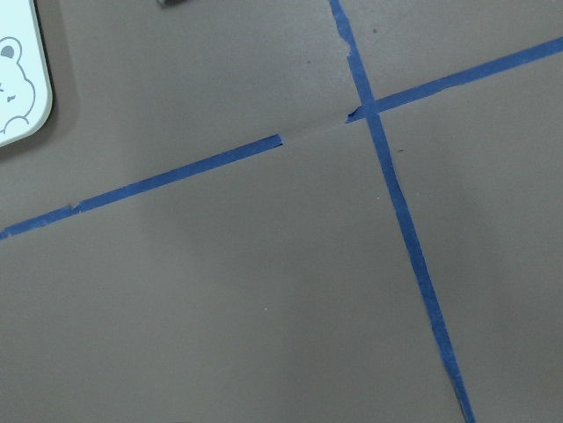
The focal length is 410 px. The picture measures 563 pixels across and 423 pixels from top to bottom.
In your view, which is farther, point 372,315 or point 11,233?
point 11,233

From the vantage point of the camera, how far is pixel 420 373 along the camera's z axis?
0.290 m

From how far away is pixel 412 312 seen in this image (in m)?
0.294

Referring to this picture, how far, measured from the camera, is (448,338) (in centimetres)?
28.8

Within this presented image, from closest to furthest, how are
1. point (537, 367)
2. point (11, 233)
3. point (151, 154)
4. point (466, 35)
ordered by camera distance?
point (537, 367) → point (466, 35) → point (151, 154) → point (11, 233)

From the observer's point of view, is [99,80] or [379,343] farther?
[99,80]

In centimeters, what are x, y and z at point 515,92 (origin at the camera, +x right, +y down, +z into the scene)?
(16.6, -8.4, 29.0)

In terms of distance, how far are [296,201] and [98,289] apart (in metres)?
0.184

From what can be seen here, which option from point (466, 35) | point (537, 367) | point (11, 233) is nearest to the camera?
point (537, 367)

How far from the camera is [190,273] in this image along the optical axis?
33.0 cm

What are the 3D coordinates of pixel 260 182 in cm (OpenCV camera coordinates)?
(-1.7, -2.2, 32.3)

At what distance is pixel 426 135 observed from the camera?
0.300 meters

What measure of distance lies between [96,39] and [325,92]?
8.38 inches

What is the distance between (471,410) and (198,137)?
0.943 feet

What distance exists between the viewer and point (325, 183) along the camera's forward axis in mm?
313

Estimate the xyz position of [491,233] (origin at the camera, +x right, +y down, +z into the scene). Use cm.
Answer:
(14.7, 1.7, 28.7)

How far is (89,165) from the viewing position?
35.5 cm

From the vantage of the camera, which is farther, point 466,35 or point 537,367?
point 466,35

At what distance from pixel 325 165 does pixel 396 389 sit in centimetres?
17.2

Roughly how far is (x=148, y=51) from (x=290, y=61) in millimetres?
126

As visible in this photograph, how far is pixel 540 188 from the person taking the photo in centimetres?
28.2

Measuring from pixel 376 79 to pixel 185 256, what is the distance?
20.5 cm

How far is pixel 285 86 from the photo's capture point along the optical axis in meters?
0.324
